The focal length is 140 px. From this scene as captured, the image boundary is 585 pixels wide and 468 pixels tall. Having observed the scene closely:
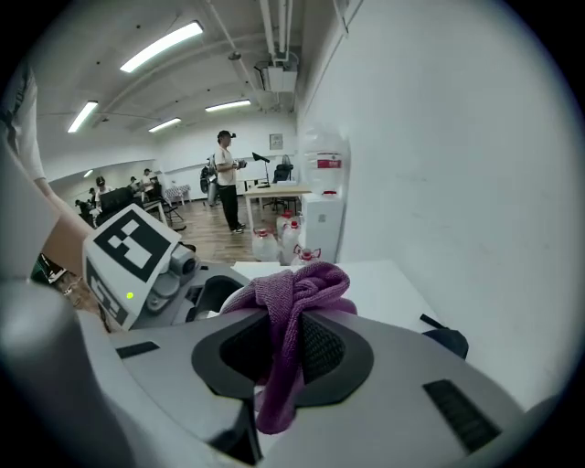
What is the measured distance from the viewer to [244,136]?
3764mm

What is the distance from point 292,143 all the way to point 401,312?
4880 mm

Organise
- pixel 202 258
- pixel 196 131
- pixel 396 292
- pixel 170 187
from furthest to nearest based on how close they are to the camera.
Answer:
pixel 170 187 > pixel 196 131 > pixel 202 258 > pixel 396 292

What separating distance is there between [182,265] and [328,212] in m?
0.961

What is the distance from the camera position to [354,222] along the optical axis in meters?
0.842

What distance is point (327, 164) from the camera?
86.1 centimetres

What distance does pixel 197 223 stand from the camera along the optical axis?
299.0cm

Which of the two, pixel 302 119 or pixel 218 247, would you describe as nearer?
pixel 218 247

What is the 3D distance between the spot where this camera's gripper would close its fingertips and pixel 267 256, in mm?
1349

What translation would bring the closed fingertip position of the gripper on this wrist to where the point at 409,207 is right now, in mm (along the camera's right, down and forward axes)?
(420, -147, 294)

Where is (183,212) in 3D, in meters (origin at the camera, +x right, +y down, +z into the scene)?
(-3.440, -0.663, 3.684)

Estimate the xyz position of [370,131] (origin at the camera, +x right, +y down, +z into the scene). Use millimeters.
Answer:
(400, -523, 556)

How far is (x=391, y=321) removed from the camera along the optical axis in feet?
0.856

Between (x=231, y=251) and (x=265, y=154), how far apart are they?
350.4 centimetres

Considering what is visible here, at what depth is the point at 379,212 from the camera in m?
0.578

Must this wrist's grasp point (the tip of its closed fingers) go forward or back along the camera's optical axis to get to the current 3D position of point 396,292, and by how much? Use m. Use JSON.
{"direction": "forward", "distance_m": 0.226}

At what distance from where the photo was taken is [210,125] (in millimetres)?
3444

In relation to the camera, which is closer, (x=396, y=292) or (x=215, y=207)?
(x=396, y=292)

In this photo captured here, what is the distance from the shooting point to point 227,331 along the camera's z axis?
0.061m

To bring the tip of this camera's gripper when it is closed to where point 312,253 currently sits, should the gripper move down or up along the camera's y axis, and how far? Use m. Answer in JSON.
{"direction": "down", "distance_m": 0.095}

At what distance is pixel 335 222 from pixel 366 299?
740 mm

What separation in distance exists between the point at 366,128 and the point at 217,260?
2.228 metres

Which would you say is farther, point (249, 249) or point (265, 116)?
point (265, 116)

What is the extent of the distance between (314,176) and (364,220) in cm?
46.8

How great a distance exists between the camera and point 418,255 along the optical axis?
1.177 ft

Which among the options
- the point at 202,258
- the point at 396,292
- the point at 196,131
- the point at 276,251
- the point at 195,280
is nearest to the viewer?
the point at 195,280

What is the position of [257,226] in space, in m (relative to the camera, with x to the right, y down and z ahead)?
(-0.707, -0.147, 2.739)
